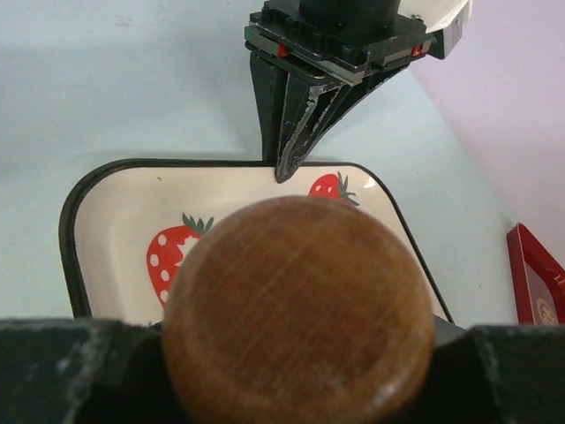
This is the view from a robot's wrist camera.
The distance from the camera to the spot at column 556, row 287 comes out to twenty-two inches.
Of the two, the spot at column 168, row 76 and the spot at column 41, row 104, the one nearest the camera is the spot at column 41, row 104.
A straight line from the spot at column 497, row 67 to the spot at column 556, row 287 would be fourteen inches long.
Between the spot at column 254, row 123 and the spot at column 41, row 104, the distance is six inches.
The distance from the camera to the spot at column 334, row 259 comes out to three inches.
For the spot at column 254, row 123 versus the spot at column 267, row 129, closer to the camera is the spot at column 267, row 129.
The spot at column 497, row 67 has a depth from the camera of twenty-one inches.
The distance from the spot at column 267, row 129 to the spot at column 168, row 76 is three inches.
